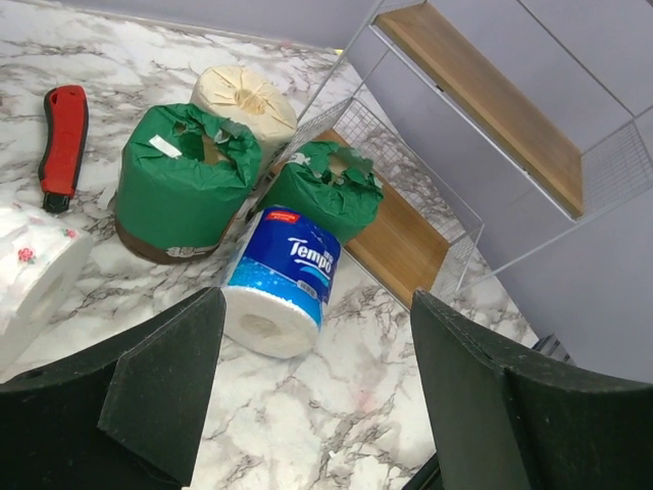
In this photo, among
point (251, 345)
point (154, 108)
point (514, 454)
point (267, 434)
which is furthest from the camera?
point (251, 345)

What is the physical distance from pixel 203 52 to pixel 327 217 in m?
0.398

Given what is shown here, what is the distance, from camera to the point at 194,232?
37.7cm

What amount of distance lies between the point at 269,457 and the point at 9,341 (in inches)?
9.15

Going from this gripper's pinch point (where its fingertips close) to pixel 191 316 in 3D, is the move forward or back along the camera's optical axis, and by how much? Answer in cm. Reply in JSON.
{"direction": "back", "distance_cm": 3.2}

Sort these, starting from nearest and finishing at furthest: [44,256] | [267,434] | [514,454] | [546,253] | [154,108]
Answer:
[514,454], [44,256], [154,108], [267,434], [546,253]

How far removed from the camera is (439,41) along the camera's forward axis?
1.496 feet

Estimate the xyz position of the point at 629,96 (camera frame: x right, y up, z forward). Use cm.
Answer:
(44.1, 22.6, 58.2)

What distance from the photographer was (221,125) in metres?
0.361

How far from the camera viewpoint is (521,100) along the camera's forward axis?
20.16 inches

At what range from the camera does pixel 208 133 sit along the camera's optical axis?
358 mm

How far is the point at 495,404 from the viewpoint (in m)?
0.077

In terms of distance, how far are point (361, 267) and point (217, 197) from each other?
0.273 m

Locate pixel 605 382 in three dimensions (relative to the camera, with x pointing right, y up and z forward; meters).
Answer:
(0.047, -0.022, 0.067)

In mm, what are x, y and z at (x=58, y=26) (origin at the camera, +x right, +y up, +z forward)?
(-340, 281, 497)

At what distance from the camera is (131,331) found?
0.331 feet

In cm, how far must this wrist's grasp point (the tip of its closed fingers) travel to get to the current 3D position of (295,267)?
21.8

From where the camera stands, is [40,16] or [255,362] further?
[40,16]

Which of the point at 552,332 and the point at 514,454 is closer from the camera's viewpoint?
the point at 514,454

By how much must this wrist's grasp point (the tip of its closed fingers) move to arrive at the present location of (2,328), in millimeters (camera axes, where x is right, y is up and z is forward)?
(-189, -28, 87)

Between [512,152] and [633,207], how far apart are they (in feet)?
1.165

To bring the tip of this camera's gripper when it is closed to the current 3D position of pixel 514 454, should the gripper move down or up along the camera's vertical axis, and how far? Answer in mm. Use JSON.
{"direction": "down", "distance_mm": 17}

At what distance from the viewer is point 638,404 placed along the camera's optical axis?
0.045 metres

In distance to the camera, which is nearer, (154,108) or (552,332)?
(154,108)

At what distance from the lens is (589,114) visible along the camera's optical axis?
62.1 centimetres

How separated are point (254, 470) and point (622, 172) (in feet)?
1.548

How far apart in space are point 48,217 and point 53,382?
273mm
